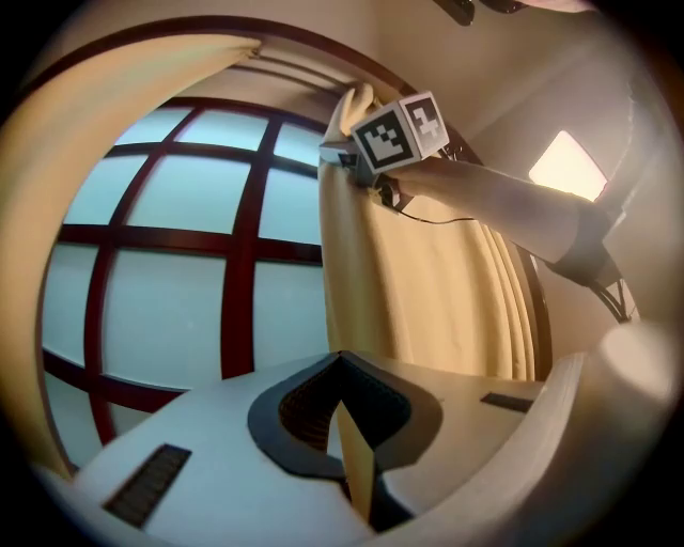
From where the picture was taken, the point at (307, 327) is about 27 cm away.
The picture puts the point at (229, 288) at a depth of 23 cm.
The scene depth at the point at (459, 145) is 65 cm.
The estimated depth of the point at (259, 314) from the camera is 24 cm.
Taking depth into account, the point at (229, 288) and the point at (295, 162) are 36 cm apart.
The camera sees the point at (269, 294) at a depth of 26 cm.
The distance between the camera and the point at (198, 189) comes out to 25 cm.
